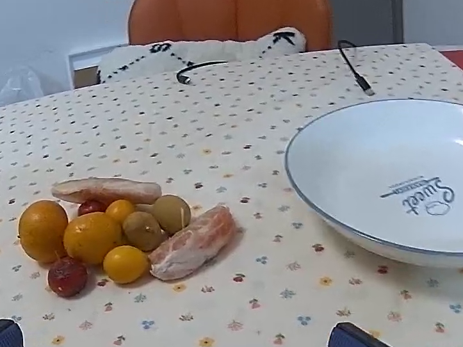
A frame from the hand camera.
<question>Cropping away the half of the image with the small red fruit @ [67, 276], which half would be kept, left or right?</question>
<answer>right</answer>
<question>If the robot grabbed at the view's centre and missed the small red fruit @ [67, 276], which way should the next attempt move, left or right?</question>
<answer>left</answer>
